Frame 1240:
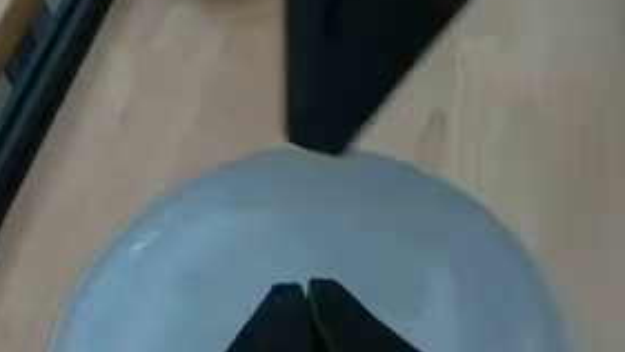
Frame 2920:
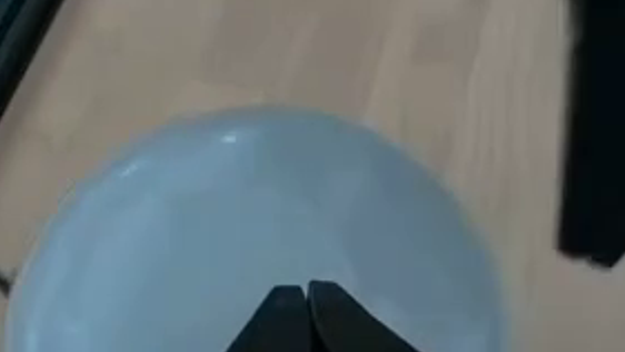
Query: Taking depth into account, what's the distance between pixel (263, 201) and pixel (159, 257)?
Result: 26 millimeters.
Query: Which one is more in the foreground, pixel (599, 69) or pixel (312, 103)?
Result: Pixel (599, 69).
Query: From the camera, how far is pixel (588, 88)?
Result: 128 millimeters.
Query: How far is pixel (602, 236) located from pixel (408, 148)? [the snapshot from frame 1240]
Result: 93 millimeters.
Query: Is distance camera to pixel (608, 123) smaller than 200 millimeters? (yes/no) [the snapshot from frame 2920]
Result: Yes.
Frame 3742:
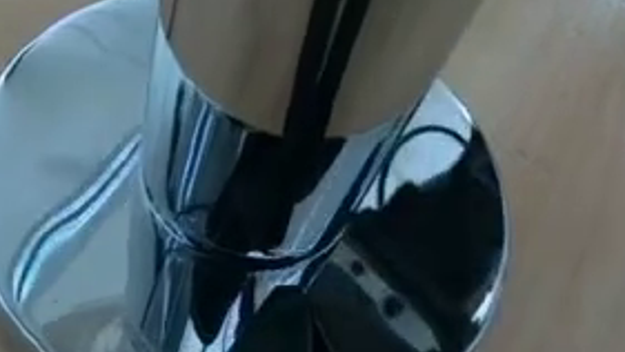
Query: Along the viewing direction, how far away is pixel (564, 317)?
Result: 157 millimeters.
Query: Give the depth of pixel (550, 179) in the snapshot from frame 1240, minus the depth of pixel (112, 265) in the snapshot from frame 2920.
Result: 178 millimeters.
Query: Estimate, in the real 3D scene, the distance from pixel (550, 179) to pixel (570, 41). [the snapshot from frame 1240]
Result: 86 millimeters.
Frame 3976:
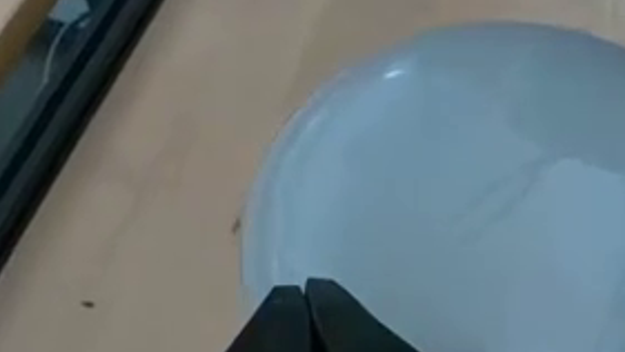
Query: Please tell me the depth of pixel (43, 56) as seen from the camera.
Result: 382 millimeters.
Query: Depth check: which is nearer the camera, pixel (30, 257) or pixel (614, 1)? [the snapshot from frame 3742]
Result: Pixel (30, 257).
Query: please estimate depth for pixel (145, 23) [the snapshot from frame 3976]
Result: 386 millimeters.
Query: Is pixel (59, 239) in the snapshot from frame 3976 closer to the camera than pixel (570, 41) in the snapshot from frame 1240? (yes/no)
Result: Yes.
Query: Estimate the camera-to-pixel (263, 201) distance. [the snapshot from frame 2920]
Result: 158 millimeters.
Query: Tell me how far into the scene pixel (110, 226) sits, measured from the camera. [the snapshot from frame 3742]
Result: 138 millimeters.
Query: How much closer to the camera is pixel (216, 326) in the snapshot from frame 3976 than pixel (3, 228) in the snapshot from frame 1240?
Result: 49 millimeters.
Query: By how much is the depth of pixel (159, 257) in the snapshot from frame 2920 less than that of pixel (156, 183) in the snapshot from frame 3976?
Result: 184 millimeters.
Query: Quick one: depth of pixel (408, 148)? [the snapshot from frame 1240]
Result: 352 millimeters.
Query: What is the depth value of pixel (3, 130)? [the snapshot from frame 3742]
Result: 143 millimeters.
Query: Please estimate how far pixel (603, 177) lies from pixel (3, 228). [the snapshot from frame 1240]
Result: 288 millimeters.
